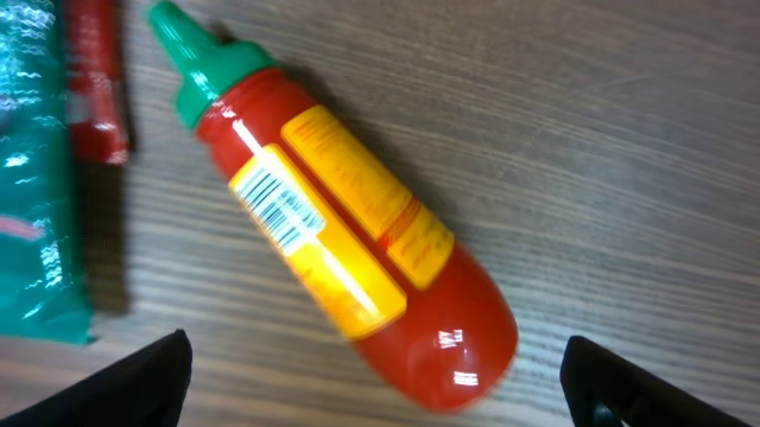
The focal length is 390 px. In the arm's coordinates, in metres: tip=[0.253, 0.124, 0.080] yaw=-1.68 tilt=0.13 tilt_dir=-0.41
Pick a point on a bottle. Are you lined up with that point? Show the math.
Bottle: at (410, 298)
Where the gripper would land: (372, 289)
Gap right in the image: about 0.012 m
Gap up in the image: about -0.004 m
Image right, in the arm's axes = (cos(yaw), sin(yaw)) = (cos(-1.68), sin(-1.68)) = (-0.109, -0.994)
Image up, in the arm's axes = (-sin(yaw), cos(yaw)) = (0.994, -0.109)
Move = gap right * image right + gap up * image up = 0.012 * (-0.109, -0.994) + (-0.004) * (0.994, -0.109) = (-0.005, -0.011) m
New position = tip + move = (0.253, 0.124) + (-0.005, -0.011) = (0.248, 0.113) m
Length of the move = sqrt((-0.005)^2 + (-0.011)^2) = 0.012 m
Lined up (within 0.02 m)? 0.012 < 0.02, so yes
